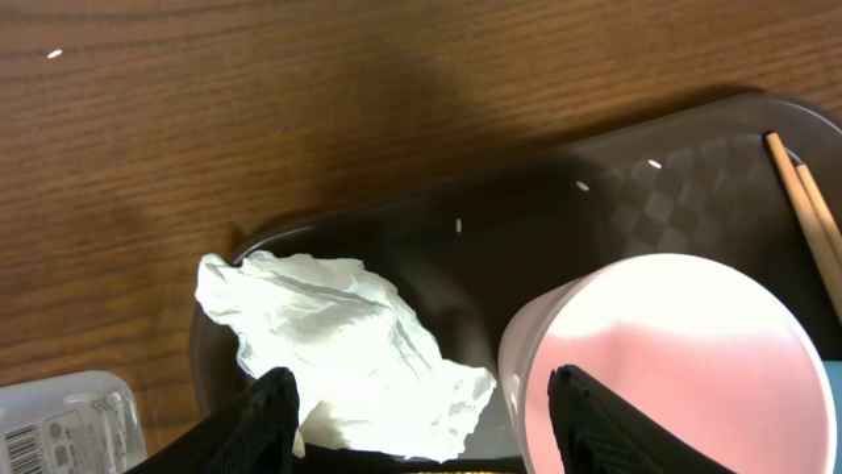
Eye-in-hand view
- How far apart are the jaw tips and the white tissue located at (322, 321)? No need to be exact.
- approximately 7 cm
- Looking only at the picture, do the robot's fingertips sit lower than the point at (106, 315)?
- yes
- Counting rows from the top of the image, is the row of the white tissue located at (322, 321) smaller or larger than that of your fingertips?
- smaller
